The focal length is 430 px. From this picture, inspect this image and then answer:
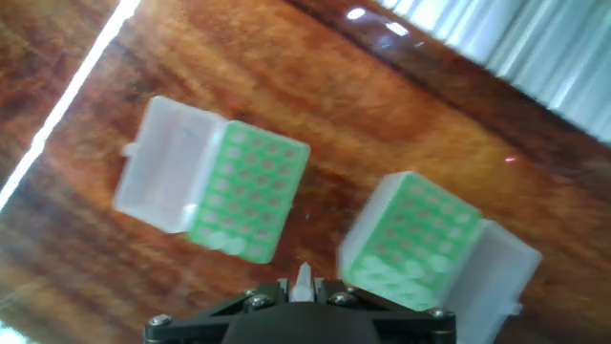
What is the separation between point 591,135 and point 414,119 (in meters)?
0.228

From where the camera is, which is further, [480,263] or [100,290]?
[100,290]

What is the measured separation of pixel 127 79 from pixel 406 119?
364 mm

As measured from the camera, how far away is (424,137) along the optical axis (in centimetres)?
55.8

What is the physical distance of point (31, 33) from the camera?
1.835 ft

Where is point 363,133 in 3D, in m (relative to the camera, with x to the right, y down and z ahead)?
(0.071, -0.045, 0.559)

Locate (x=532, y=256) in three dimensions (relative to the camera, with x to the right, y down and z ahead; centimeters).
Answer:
(24.3, 9.6, 47.1)

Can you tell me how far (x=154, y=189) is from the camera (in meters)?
0.503

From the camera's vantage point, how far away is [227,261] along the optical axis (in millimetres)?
560

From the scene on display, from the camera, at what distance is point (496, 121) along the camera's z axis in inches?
21.95

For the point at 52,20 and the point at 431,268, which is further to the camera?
the point at 52,20

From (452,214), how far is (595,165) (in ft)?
0.882

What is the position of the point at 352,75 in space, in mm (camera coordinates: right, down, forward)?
(57, -119, 558)

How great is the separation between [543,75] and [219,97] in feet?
1.376

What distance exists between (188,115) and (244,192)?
0.419 feet

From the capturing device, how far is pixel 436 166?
0.558m

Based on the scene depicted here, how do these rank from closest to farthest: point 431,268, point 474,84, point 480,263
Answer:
point 431,268, point 480,263, point 474,84

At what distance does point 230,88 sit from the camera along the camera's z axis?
559 mm

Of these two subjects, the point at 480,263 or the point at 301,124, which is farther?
the point at 301,124

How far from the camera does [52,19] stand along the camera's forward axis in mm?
559

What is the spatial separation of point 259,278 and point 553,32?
49.5 cm

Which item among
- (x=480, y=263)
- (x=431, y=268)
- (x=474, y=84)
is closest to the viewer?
(x=431, y=268)

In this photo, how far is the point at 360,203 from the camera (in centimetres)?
55.9
